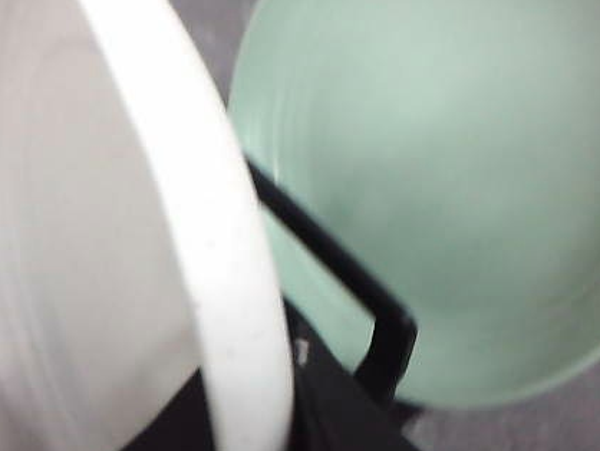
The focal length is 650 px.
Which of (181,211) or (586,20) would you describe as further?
(586,20)

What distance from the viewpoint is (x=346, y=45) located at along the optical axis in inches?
11.27

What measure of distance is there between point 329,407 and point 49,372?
14.8 cm

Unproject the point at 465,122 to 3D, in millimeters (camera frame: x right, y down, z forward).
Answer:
(65, -41, 259)

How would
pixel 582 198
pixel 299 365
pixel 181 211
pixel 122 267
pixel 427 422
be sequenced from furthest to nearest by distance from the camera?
1. pixel 427 422
2. pixel 582 198
3. pixel 122 267
4. pixel 299 365
5. pixel 181 211

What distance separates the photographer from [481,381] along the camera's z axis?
0.812 feet

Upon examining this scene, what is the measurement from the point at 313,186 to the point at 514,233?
0.092m

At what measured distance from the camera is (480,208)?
0.258 m

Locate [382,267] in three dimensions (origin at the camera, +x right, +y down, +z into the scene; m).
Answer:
(0.035, 0.018, 0.281)

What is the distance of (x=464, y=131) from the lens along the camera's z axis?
0.849ft

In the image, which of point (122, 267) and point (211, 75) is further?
point (211, 75)

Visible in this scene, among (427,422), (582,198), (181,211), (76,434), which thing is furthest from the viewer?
(427,422)

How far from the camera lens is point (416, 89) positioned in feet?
0.889

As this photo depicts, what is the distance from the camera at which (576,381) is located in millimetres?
298

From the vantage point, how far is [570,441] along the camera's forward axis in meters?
0.282

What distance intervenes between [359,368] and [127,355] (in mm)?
114

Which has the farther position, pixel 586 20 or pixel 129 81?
pixel 586 20

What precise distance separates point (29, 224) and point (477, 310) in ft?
0.545

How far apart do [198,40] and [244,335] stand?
0.398 m

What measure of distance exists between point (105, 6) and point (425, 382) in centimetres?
20.9

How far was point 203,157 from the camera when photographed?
3.47 inches

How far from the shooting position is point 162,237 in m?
0.155

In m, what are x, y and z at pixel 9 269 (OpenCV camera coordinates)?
(-0.099, 0.015, 0.220)
